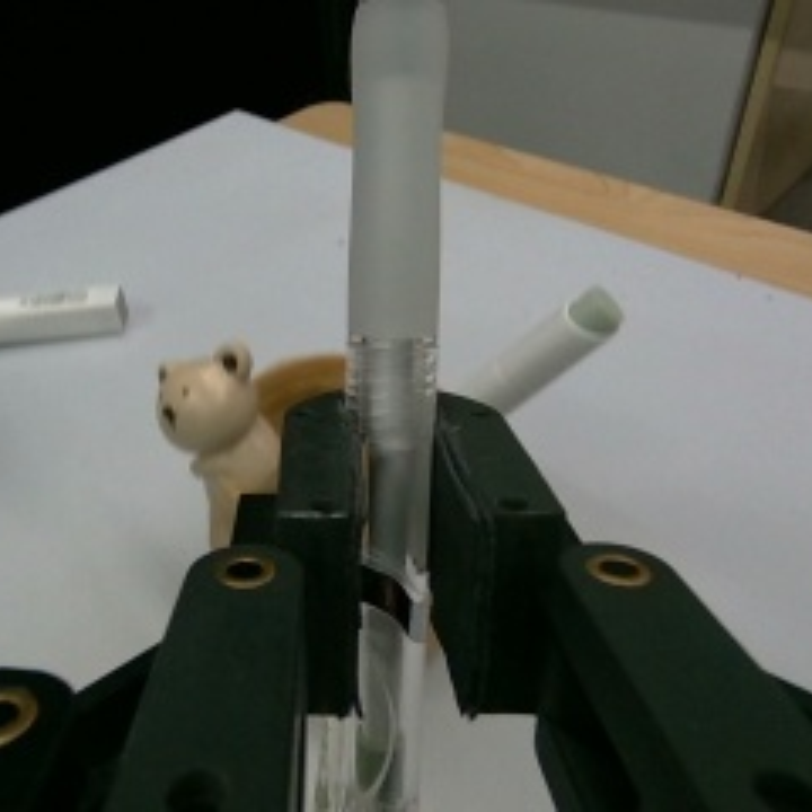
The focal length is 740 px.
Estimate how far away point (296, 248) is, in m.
0.43
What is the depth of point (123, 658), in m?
0.24
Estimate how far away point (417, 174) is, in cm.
9.3
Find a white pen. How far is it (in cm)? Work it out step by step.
Position in the image: (549, 346)
Endpoints: (529, 334), (561, 377)
Span in the image = √((561 - 529)² + (377 - 334)²) = 54 px
Real span ≈ 1.2 cm
Depth = focal length · real span / span in the image = 740 · 1.2 / 54 = 16.4 cm
